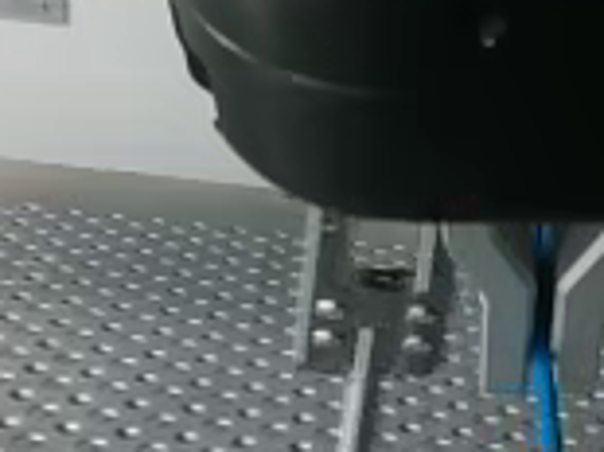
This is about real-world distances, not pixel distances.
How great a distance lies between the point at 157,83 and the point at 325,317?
0.883m

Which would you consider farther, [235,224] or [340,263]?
[235,224]

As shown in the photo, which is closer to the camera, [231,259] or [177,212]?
[231,259]

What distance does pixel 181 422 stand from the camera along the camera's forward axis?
42.5 cm

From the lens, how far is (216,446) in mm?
412

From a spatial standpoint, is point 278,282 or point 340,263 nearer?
point 340,263

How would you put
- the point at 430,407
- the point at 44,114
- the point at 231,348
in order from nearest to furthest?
the point at 430,407 < the point at 231,348 < the point at 44,114

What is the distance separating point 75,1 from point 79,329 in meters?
0.652

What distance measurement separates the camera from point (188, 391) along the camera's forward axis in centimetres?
44.6

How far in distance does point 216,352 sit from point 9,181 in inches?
8.16

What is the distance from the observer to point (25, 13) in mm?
1089

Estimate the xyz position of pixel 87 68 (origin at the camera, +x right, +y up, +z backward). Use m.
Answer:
(-0.189, 0.139, -1.106)

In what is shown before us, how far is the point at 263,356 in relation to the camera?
478 mm

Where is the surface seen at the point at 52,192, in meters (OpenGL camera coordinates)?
(-0.125, 0.016, -0.624)

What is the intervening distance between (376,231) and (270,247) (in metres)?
0.343

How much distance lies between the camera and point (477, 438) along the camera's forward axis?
1.420 feet

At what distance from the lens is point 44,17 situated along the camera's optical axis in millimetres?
1091

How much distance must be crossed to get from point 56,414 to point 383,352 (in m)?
0.204

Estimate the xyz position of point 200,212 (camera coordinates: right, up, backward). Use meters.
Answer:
(-0.051, 0.007, -0.618)

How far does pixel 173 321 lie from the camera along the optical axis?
0.500 m

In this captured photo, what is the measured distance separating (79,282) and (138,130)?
0.609m

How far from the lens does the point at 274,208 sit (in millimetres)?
635

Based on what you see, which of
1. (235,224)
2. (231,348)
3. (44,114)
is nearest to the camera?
(231,348)
